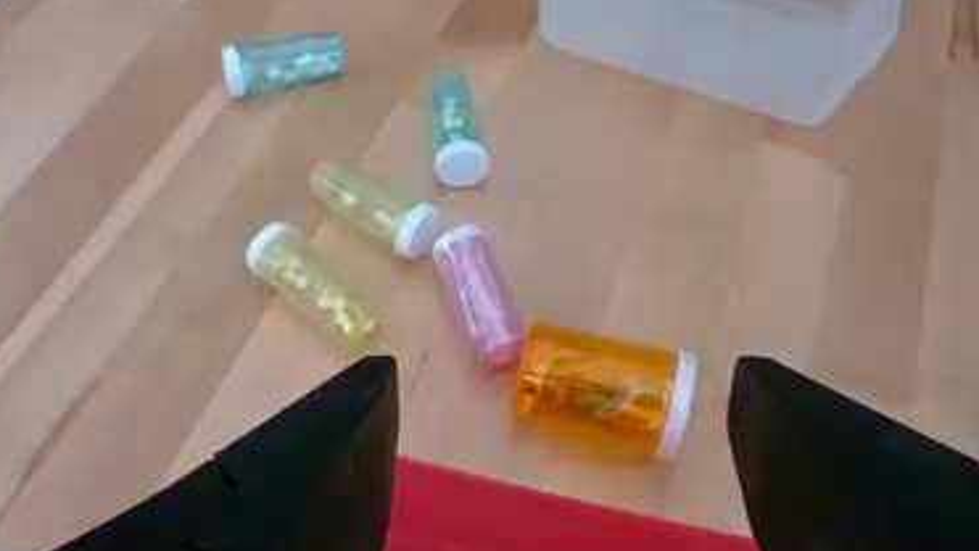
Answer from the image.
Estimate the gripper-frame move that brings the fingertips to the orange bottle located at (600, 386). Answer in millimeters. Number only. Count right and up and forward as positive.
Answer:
+35, -104, +201
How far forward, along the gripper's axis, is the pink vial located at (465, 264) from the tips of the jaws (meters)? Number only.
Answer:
0.26
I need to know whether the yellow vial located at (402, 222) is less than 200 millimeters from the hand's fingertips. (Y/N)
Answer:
N
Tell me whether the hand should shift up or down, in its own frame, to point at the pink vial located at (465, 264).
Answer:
down
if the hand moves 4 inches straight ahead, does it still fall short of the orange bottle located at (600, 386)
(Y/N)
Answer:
Y
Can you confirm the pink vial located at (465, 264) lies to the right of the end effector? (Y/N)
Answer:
N
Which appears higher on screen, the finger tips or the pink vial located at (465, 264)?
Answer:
the pink vial located at (465, 264)
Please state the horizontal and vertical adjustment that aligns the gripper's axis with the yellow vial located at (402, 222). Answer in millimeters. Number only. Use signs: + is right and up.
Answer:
-47, -60
